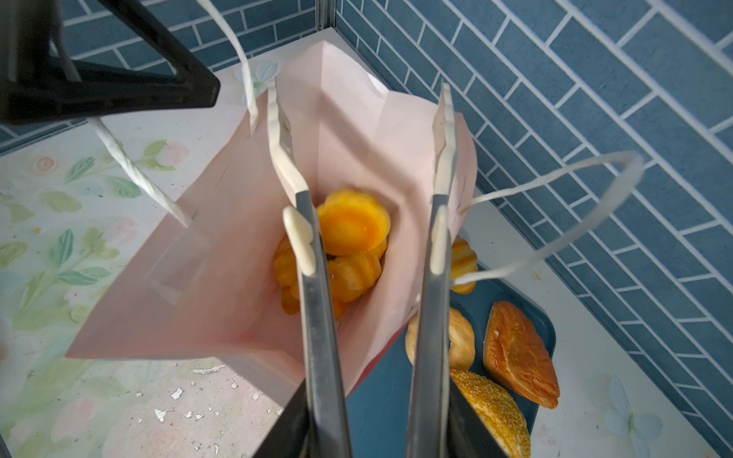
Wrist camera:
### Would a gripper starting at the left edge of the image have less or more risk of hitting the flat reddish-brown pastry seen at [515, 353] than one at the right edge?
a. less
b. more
a

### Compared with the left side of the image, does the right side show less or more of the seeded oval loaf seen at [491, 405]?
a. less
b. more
b

